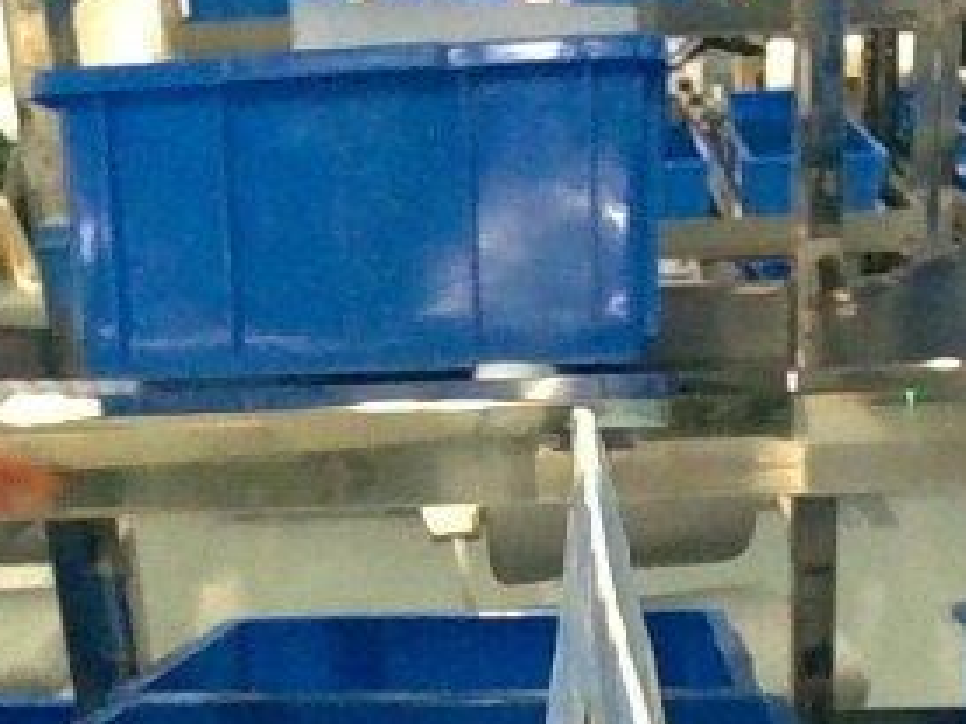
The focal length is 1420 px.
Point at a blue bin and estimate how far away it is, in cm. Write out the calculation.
Location: (274, 222)
Edge pixels: (75, 219), (656, 200)
Size in the image = sqrt((656 - 75)**2 + (219 - 200)**2) = 581 px
Actual size ~ 32.3 cm
Depth = focal length * actual size / size in the image = 1420 * 32.3 / 581 = 78.9 cm
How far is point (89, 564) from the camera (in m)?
1.275
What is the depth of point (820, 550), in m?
1.196
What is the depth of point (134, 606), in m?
1.269
